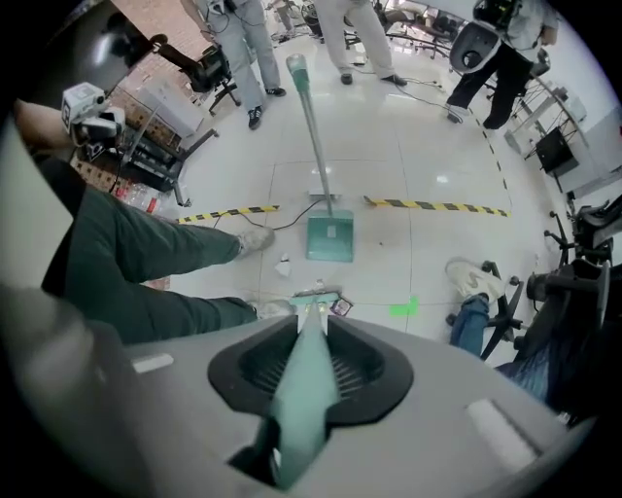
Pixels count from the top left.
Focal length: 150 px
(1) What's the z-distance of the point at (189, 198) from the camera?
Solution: 100.0 cm
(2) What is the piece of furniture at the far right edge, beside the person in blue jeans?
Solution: It is a black office chair on wheels.
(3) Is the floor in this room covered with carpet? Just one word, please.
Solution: No
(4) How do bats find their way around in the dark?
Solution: Many bats use echolocation, making high-pitched calls and listening for the echoes.
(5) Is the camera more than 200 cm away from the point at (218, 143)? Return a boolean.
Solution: False
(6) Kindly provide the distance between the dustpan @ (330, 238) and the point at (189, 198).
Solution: 123.3 cm
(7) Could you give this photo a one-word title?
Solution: Cleanup
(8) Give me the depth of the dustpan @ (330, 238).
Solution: 73.8 cm
